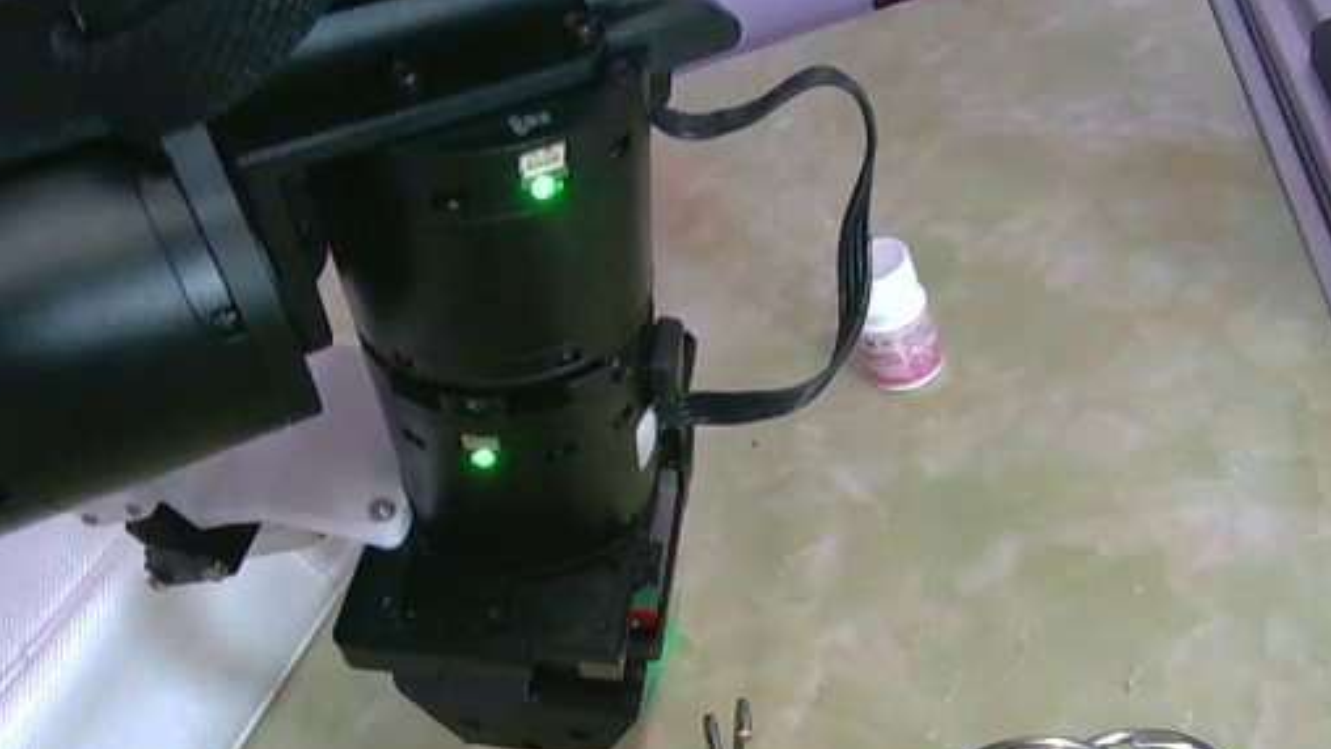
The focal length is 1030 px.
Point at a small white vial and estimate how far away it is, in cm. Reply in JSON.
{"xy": [899, 336], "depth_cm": 36.2}
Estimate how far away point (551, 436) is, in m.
0.187
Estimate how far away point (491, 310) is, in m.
0.161
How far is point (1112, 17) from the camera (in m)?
0.496
